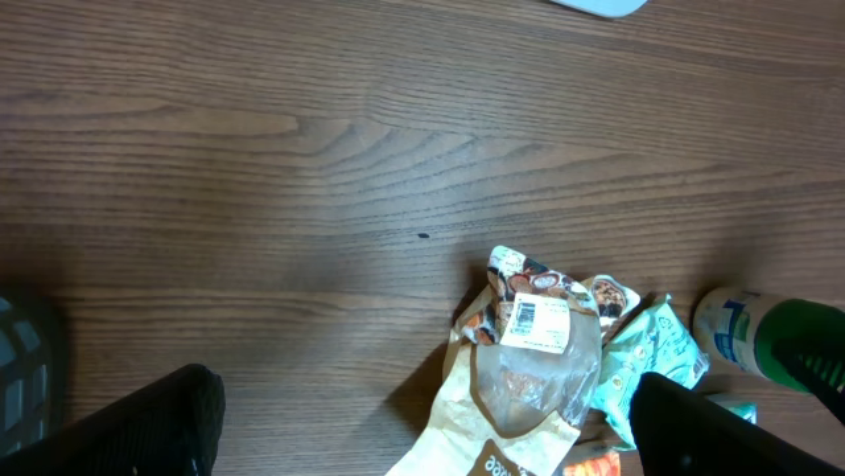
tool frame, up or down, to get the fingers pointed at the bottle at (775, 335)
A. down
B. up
A.
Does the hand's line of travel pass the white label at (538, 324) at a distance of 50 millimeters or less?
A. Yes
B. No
B.
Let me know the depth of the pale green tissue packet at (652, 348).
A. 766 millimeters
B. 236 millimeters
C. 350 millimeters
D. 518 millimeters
C.
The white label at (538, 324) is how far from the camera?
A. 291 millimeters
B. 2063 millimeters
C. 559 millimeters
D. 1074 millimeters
A.
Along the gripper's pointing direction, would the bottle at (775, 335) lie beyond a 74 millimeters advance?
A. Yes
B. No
A.
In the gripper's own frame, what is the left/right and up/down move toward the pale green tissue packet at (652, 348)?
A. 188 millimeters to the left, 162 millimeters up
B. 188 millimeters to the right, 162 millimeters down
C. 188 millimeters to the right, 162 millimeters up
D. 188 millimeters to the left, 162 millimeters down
B.
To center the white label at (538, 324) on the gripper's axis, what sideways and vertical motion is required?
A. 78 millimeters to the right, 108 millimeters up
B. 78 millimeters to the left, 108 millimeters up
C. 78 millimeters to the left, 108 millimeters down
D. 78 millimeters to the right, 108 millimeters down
D.
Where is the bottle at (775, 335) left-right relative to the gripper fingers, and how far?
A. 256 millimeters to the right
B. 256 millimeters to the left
A.
